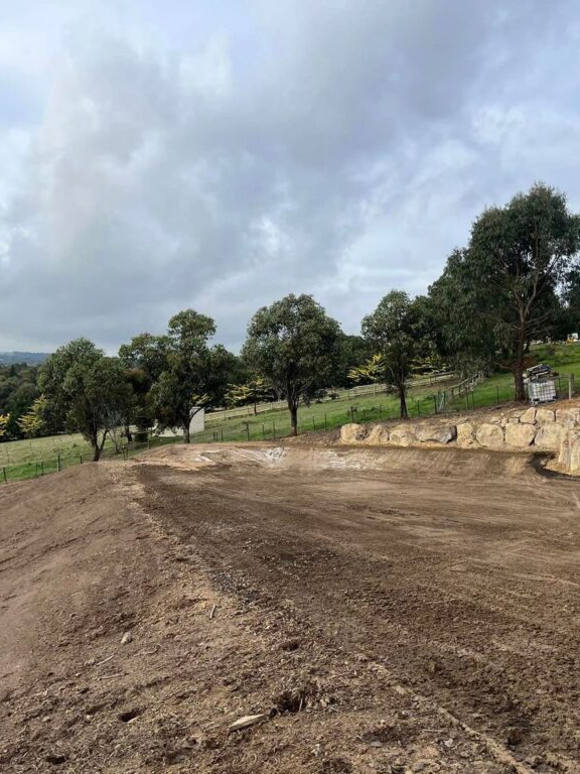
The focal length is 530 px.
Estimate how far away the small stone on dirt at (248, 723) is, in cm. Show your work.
Edges: (228, 727), (268, 715)
True size ≈ 32.3 cm
Apparent size = √((268 - 228)² + (727 - 715)²) = 42 px
Distance = focal length × true size / apparent size = 530 × 32.3 / 42 = 407.6 cm
